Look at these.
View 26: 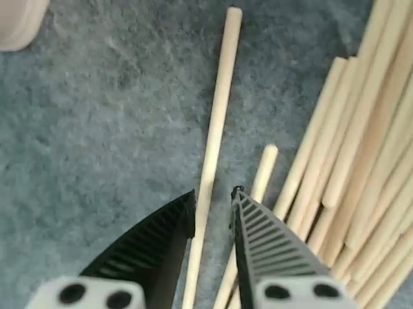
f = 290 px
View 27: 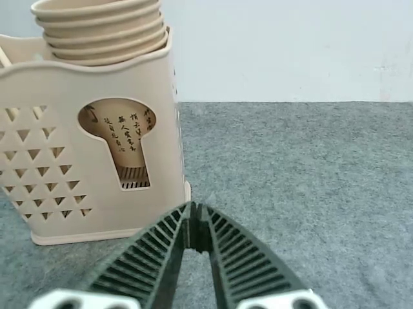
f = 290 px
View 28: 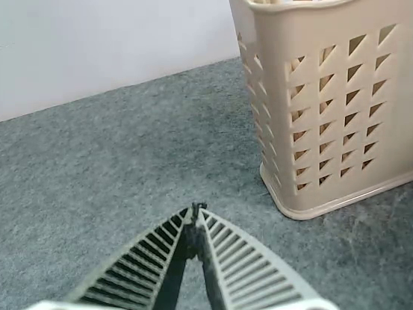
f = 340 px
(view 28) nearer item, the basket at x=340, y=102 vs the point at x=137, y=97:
The basket at x=340, y=102.
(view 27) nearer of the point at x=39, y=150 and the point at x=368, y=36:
The point at x=39, y=150.
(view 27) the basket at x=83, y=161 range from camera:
204 mm.
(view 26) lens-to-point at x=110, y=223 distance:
146 mm.
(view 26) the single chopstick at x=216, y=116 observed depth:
119 mm.
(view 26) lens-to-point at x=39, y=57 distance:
121 mm.
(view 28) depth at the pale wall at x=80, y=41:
432 mm.
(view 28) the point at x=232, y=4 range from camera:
184 mm.
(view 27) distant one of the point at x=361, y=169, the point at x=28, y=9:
The point at x=28, y=9.
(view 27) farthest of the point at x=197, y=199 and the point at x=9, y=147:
The point at x=197, y=199.
